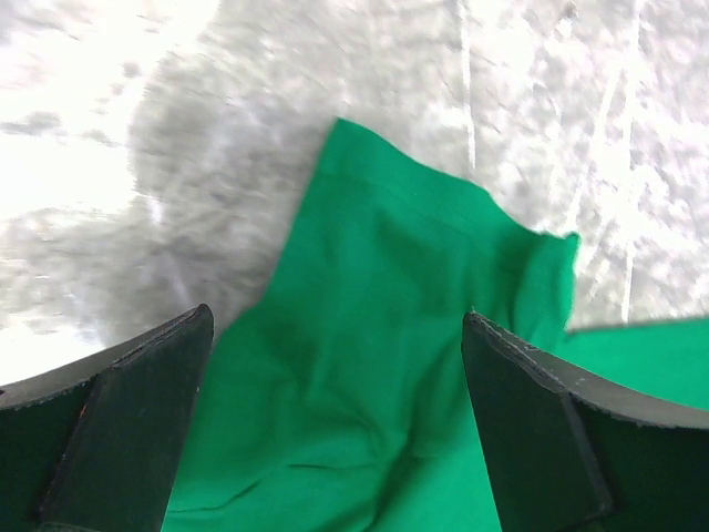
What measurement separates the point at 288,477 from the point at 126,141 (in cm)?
14.5

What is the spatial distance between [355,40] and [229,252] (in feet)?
0.30

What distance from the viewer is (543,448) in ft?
0.28

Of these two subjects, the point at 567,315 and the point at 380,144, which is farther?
the point at 567,315

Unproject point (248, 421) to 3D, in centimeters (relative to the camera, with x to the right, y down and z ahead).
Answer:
(-4.2, 6.1, 17.2)

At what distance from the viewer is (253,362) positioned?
16.9 centimetres

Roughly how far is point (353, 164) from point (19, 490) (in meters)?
0.14

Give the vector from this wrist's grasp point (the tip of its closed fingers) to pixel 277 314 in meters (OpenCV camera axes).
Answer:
(-0.024, 0.000, 0.020)

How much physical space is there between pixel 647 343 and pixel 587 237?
88 mm

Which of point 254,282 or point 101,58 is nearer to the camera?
point 101,58

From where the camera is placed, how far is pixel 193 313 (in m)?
0.14

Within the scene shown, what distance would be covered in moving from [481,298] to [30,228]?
0.585 ft

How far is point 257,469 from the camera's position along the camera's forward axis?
7.00 inches

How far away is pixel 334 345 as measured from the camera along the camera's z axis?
18.0 centimetres

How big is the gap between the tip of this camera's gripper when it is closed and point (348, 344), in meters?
0.04

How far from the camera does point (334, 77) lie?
0.528 ft

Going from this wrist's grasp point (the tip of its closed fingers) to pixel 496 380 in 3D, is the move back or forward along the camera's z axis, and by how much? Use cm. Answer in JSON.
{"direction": "back", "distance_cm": 3.7}

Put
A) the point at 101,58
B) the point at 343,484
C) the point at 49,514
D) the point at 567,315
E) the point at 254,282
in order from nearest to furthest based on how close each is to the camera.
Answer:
the point at 49,514
the point at 101,58
the point at 254,282
the point at 343,484
the point at 567,315

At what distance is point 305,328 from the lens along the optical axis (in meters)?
0.17

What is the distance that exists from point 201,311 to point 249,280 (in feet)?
0.09

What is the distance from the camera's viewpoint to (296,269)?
0.17 metres

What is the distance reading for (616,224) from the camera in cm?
23.0

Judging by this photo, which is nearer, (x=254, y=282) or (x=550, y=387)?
(x=550, y=387)

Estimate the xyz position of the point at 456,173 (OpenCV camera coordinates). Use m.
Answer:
(0.045, -0.041, 0.188)

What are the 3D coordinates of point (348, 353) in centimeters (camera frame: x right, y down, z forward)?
(-0.2, 3.6, 18.4)

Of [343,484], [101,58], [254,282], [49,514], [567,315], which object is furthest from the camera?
[567,315]

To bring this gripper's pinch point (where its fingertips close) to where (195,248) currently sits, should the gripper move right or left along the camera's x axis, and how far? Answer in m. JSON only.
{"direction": "left", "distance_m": 0.051}
